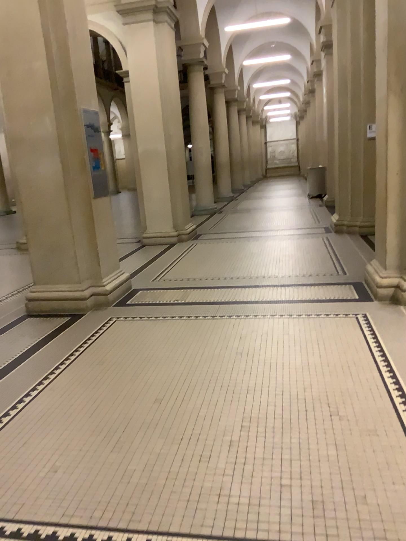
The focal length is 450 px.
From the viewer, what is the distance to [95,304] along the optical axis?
4820 mm

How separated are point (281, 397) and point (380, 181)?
8.59 ft

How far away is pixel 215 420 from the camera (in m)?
2.51

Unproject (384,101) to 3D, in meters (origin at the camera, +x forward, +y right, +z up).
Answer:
(4.06, 1.66, 1.48)

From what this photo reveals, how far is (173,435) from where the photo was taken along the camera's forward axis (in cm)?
240

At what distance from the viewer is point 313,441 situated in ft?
7.40

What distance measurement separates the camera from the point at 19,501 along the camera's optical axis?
2.02 meters

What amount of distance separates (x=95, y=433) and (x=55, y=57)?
359cm

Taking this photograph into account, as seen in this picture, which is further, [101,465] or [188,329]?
[188,329]

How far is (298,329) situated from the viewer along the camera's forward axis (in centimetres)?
373

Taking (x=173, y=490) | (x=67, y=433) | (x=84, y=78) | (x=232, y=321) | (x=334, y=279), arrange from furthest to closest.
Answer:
1. (x=334, y=279)
2. (x=84, y=78)
3. (x=232, y=321)
4. (x=67, y=433)
5. (x=173, y=490)

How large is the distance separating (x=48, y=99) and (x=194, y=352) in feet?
9.48

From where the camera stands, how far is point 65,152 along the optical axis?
456 centimetres

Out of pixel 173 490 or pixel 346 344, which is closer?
pixel 173 490

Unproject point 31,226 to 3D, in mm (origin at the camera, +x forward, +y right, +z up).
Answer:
(4680, -1779, 401)

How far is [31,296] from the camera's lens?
15.5 ft

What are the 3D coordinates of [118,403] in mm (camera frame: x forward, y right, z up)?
(2771, -517, -860)

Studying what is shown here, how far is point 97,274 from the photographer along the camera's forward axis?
493 centimetres

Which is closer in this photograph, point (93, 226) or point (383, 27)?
point (383, 27)

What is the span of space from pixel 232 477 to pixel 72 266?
3350 mm

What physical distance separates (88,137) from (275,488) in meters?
3.85

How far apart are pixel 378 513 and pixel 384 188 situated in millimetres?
3166

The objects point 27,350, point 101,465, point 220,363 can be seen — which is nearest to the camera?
point 101,465
